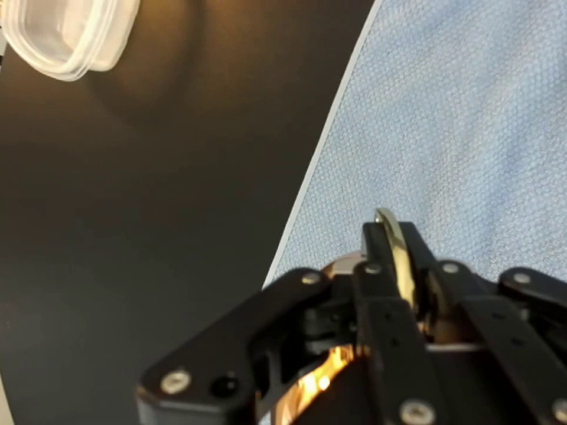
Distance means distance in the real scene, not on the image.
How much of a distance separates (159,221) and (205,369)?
429 mm

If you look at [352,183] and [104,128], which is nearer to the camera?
[352,183]

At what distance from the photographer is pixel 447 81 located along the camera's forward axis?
0.325 metres

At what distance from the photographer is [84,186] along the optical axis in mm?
573

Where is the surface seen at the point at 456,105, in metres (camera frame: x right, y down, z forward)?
(0.132, -0.082, 0.322)

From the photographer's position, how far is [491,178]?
0.310 meters

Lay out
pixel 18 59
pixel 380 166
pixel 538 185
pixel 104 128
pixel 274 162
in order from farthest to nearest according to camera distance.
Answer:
1. pixel 18 59
2. pixel 104 128
3. pixel 274 162
4. pixel 380 166
5. pixel 538 185

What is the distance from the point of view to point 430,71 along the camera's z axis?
0.332 meters

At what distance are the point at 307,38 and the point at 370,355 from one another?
36.1 cm

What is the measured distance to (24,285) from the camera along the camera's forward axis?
25.36 inches

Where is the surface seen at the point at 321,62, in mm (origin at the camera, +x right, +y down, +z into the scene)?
(34, -135, 386)

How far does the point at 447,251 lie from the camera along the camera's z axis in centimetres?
32.5

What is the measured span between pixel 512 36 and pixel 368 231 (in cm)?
23.7

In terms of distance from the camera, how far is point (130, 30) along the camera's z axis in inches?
20.36

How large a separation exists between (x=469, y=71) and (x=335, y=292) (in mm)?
263

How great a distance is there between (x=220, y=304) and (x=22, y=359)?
38.2 centimetres

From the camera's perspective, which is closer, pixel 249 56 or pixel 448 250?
pixel 448 250

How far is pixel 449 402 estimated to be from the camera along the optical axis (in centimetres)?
7.9

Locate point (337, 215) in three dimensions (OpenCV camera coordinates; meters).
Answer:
(0.048, 0.002, 0.379)

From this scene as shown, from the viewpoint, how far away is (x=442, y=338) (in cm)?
11.9

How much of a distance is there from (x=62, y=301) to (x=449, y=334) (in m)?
0.597

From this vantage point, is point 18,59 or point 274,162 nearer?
point 274,162

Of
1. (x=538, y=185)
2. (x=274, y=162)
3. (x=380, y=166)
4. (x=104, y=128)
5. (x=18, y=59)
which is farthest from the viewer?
(x=18, y=59)
